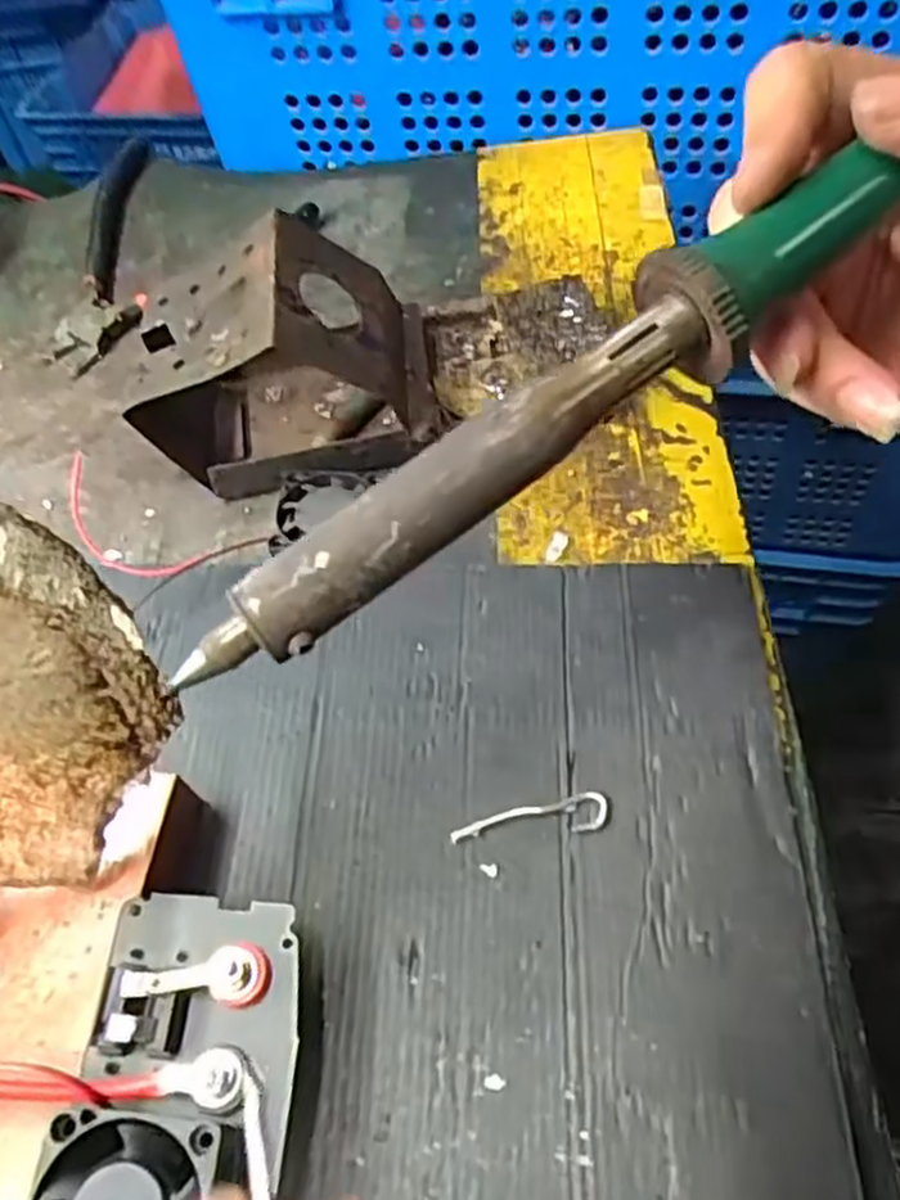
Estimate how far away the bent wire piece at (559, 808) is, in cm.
27.1
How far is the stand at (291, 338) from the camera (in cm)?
34.9
